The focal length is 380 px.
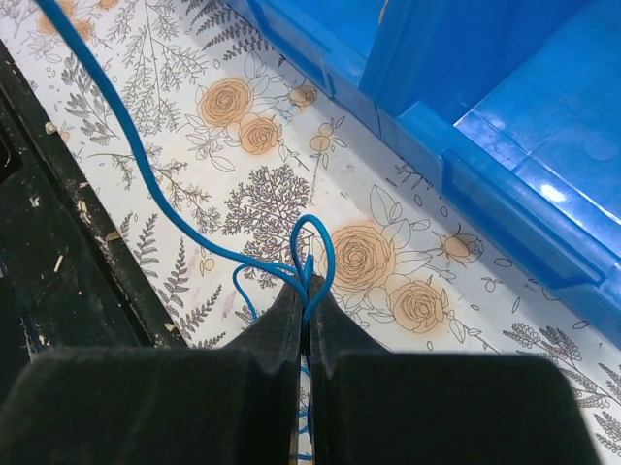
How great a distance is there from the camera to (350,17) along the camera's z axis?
0.844 feet

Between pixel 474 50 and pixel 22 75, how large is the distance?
1.259 feet

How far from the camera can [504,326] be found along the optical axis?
0.608 feet

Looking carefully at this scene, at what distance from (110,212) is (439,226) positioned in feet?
0.716

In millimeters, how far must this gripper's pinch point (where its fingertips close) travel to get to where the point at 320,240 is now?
74

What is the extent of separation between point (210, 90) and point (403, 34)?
0.168 metres

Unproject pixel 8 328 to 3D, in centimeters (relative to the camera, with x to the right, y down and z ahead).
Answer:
(-20.7, 6.3, 25.8)

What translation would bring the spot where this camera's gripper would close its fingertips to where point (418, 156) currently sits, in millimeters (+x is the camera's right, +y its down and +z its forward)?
(52, -57, 28)

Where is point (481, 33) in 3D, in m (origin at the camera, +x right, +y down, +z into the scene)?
(0.073, -0.087, 0.161)

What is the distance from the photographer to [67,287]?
26.1 centimetres

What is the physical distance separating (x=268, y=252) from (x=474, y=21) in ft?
0.500

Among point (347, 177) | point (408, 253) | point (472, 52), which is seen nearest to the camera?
point (472, 52)

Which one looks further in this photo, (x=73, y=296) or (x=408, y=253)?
(x=73, y=296)

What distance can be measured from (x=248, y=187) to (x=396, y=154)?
0.093 meters

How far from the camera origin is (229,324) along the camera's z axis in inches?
8.69

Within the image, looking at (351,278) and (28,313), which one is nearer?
(351,278)

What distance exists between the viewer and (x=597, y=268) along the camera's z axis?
134mm

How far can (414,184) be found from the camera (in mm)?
217

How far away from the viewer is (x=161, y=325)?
0.241 metres

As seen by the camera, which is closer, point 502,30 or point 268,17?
point 502,30

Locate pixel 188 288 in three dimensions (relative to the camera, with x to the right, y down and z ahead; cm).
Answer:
(-7.5, 3.2, 23.4)

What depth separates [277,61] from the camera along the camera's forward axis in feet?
0.873

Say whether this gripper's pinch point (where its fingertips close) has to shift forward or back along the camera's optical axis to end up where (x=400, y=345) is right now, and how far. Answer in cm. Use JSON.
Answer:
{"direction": "forward", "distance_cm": 4.6}

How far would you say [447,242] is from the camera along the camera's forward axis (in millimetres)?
203

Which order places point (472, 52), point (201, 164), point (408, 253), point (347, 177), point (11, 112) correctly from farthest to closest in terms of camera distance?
point (11, 112) → point (201, 164) → point (347, 177) → point (408, 253) → point (472, 52)

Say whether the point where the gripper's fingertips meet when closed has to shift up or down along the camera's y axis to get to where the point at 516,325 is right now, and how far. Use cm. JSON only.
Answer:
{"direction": "down", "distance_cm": 2.4}

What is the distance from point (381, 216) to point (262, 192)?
76mm
